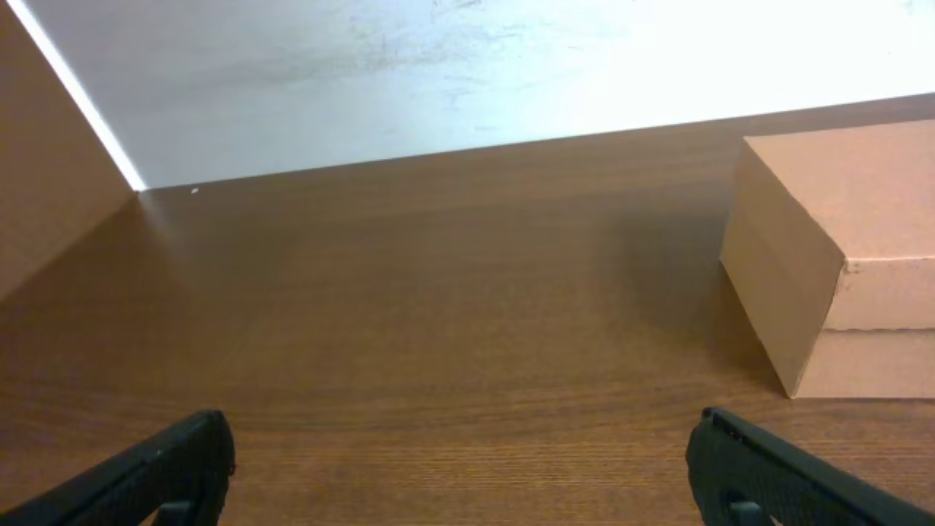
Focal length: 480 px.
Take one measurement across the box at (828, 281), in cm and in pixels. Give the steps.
True size ≈ 16.0 cm
Edge pixels: (828, 130), (828, 396)
Size in pixels = 396 - 130 = 266 px
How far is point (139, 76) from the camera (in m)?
0.600
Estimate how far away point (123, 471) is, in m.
0.067
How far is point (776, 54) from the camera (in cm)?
52.6
